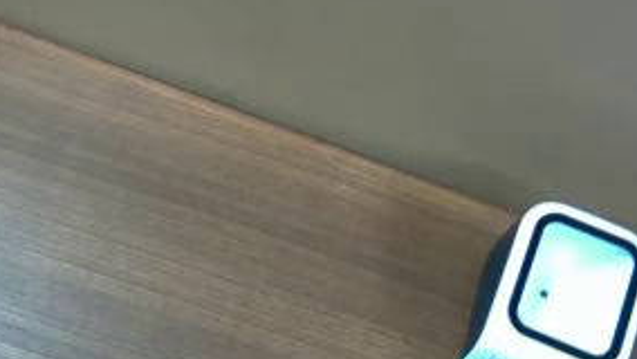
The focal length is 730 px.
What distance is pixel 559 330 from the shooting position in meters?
0.486

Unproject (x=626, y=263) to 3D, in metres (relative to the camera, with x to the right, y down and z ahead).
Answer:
(0.196, 0.055, 0.506)

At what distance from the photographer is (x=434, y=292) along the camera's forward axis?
1.824 ft

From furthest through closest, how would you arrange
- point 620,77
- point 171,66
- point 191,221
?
point 171,66 → point 191,221 → point 620,77

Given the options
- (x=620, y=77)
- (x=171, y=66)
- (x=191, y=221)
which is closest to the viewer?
(x=620, y=77)

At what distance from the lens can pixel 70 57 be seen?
592 millimetres

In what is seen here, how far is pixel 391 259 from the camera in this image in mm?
562

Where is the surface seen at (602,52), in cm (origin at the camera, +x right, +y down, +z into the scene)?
(17.1, -7.8, 47.9)

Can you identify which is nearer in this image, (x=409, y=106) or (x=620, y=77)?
(x=620, y=77)

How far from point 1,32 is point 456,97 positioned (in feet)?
1.235

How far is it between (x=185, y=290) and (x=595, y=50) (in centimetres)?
30.8

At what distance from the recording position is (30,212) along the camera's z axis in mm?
511

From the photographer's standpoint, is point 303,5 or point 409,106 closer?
point 303,5

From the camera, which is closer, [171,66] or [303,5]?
[303,5]

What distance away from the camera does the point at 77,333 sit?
0.473 m

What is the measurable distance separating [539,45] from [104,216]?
0.318 metres

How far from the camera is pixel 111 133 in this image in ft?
1.846

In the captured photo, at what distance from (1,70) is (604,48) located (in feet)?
1.455

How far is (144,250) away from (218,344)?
0.286 feet

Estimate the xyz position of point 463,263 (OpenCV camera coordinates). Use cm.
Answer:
(10.6, 6.4, 57.7)

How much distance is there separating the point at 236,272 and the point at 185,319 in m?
0.052

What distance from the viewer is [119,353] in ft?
1.552

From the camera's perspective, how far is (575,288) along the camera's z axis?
0.496 meters
